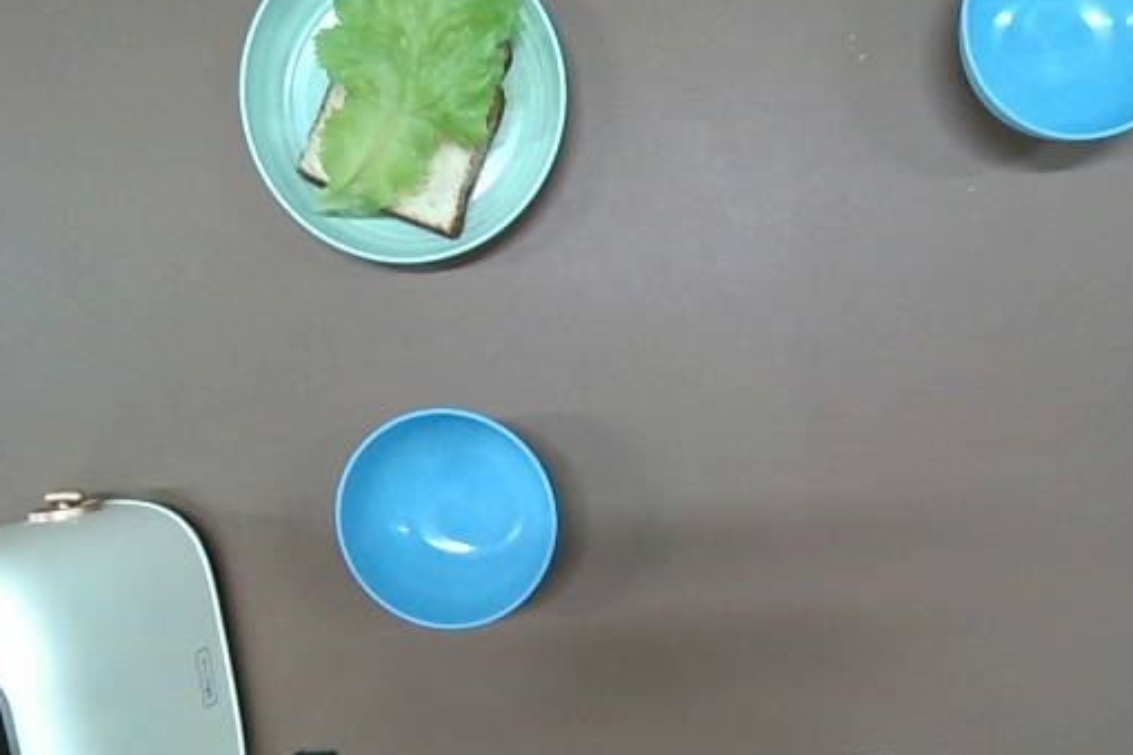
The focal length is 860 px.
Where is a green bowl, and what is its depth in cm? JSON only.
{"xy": [283, 78], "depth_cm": 53.2}
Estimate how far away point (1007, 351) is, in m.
0.542
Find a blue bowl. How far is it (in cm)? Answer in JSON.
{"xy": [1087, 1], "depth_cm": 50.7}
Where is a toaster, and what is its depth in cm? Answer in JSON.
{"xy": [92, 745], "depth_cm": 44.1}
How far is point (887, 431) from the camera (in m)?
0.552
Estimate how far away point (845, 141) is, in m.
0.531
